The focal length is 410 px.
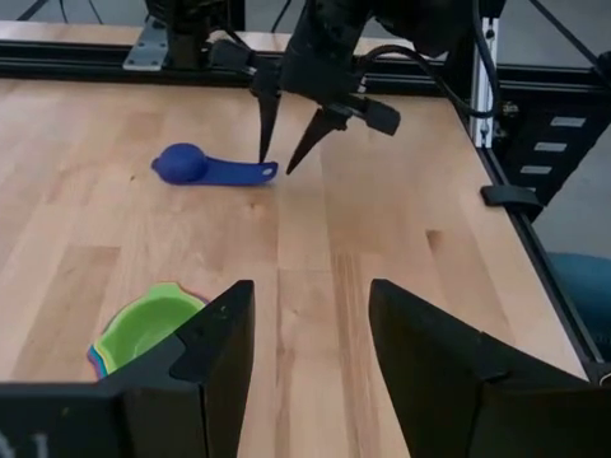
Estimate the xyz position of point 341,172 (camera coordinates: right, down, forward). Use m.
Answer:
(0.038, -0.060, 0.445)

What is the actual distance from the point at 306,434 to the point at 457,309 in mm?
159

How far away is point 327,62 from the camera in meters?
0.350

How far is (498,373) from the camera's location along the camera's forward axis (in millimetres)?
63

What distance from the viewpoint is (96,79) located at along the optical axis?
20.61 inches

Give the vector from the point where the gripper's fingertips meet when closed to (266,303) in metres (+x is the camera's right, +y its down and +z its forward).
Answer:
(-0.033, 0.039, 0.218)

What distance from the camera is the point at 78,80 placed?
1.720ft

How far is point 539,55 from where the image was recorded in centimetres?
242.1

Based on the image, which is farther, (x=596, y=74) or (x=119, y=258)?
(x=596, y=74)

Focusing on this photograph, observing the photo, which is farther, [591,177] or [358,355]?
[591,177]

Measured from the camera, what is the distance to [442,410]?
2.80 inches

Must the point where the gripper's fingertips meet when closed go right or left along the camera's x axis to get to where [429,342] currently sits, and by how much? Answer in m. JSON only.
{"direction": "right", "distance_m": 0.020}

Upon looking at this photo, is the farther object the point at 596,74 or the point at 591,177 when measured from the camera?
the point at 591,177

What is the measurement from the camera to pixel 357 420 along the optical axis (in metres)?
0.274

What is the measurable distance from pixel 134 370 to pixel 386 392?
259mm

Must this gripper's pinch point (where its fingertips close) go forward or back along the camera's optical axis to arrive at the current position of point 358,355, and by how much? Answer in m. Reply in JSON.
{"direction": "forward", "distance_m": 0.196}

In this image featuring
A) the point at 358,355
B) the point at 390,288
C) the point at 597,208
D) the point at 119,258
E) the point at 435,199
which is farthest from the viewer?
the point at 597,208

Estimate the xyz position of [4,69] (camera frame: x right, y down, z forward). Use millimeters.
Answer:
(-397, -211, 512)

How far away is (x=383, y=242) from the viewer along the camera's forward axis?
0.383 m

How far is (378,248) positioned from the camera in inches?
14.88

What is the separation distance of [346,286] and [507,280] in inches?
5.55

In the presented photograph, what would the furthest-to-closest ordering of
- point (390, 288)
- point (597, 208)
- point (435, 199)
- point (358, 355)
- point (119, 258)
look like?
point (597, 208) → point (435, 199) → point (119, 258) → point (358, 355) → point (390, 288)

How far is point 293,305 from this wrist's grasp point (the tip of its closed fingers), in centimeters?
22.3

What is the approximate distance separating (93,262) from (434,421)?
0.333 metres

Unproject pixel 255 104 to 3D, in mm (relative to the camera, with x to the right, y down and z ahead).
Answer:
(-64, -157, 520)

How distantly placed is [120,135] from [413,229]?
336 millimetres

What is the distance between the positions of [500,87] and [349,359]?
1.453 feet
